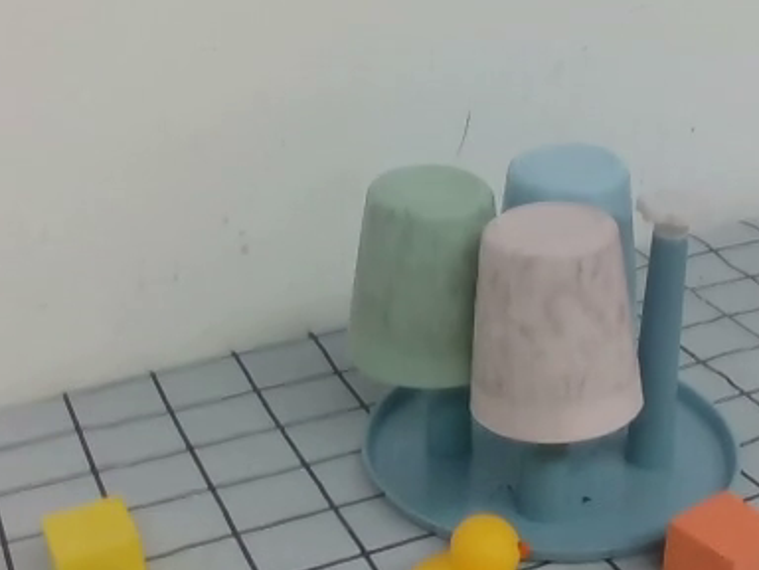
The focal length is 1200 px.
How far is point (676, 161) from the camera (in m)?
0.834
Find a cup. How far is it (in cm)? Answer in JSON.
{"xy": [552, 317], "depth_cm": 48.7}
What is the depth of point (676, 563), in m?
0.515
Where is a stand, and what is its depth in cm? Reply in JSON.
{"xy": [406, 462], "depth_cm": 61.3}
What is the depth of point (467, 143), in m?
0.740
